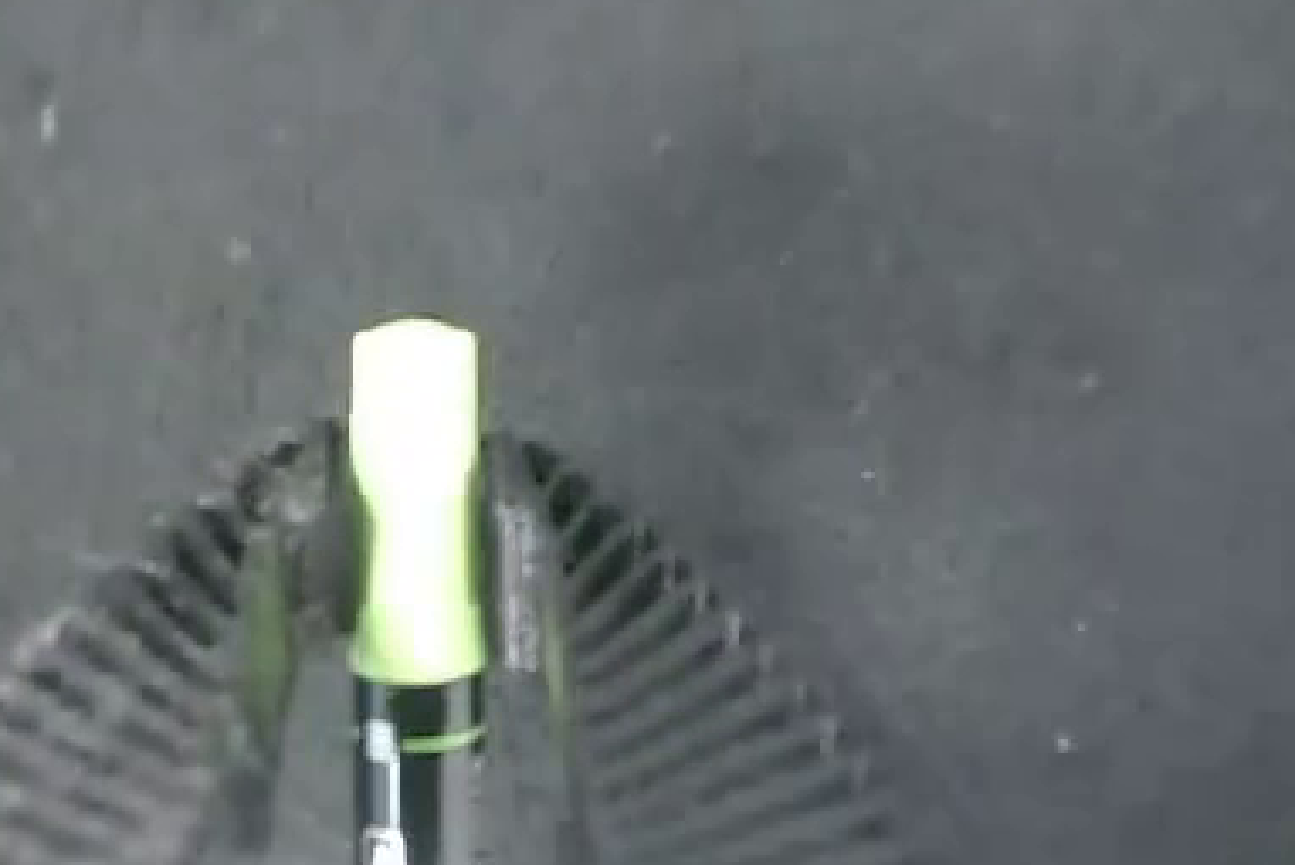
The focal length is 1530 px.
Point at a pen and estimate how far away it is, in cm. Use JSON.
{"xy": [415, 588], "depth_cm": 12.2}
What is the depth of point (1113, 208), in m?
0.153
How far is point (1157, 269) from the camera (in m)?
0.154
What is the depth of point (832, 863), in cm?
8.5
